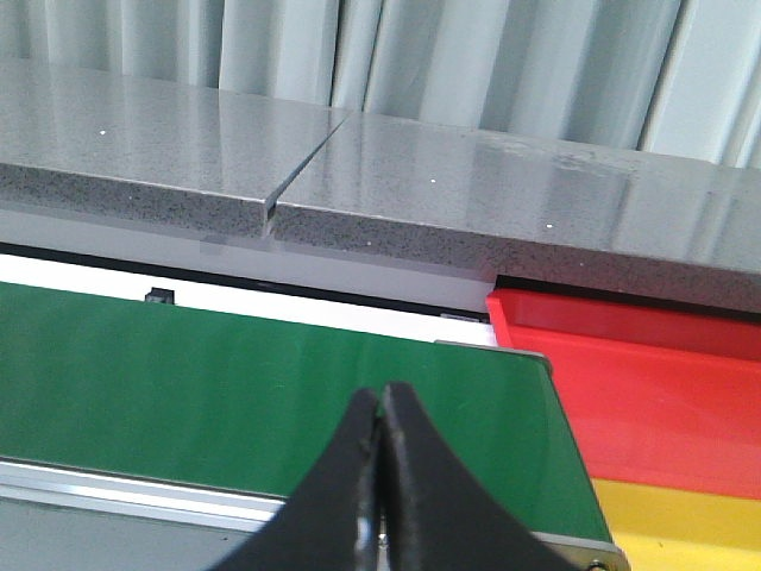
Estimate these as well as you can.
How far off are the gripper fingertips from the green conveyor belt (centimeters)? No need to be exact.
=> 24 cm.
